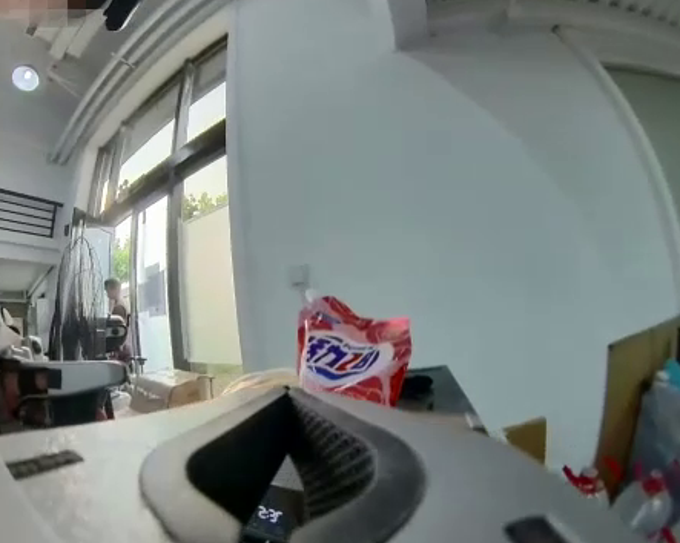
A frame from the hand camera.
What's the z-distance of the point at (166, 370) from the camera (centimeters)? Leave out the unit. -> 134.2
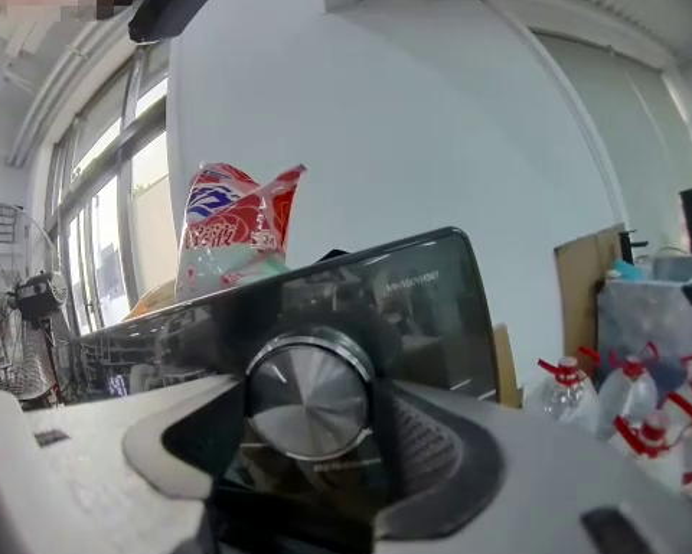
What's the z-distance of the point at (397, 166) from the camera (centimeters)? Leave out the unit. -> 83.4
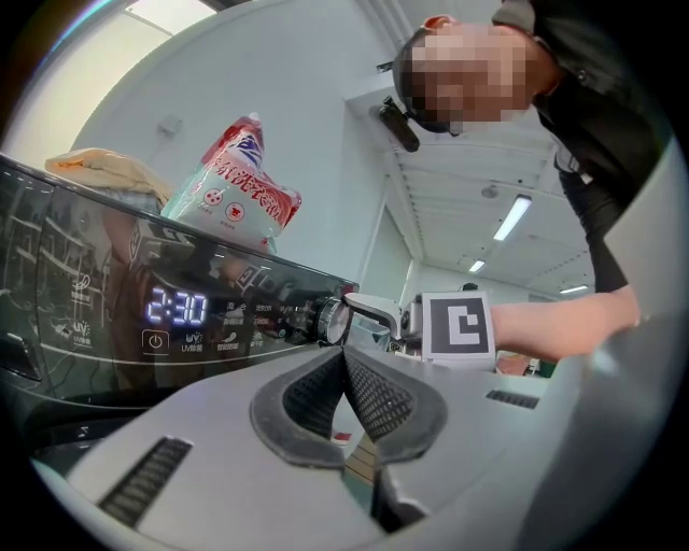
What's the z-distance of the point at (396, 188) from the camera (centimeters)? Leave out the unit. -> 220.1
